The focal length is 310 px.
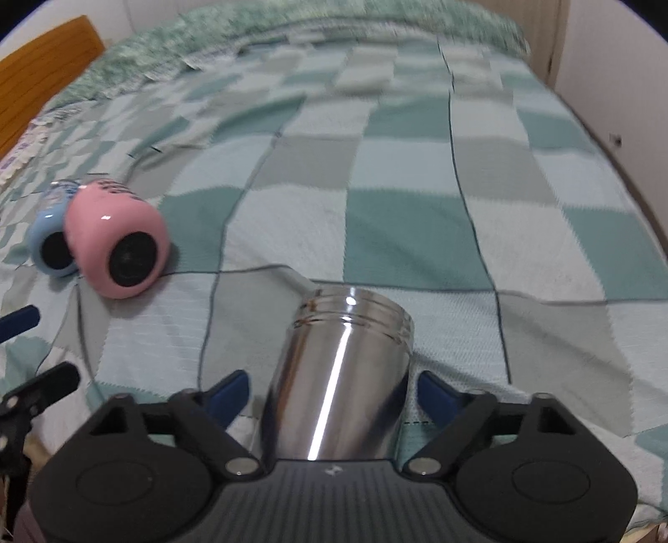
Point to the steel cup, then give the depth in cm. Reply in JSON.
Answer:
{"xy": [338, 376], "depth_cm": 10.9}

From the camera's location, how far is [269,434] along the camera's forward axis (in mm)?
106

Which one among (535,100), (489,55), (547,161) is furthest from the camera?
(489,55)

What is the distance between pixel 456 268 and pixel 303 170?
0.567 feet

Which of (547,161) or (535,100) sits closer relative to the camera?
(547,161)

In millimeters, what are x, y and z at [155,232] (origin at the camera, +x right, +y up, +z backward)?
(-137, 52, -203)

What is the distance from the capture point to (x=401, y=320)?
127 millimetres

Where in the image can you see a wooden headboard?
(37, 96)

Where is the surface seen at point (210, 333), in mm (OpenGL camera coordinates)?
(-85, -21, -195)

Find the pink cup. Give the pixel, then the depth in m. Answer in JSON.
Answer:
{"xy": [121, 242], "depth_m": 0.180}

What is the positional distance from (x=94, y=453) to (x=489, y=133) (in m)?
0.403

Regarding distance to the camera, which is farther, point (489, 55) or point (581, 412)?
point (489, 55)

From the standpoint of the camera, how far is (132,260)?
19.4cm

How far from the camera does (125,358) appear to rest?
0.617ft

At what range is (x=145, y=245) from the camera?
0.198 meters

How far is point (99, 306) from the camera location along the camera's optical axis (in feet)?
0.712

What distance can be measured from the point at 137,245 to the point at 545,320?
288 millimetres

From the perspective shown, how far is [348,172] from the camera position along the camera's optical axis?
0.272 m

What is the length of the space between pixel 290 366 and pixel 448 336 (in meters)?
0.099

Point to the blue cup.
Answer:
[50,247]

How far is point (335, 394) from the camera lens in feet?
0.349
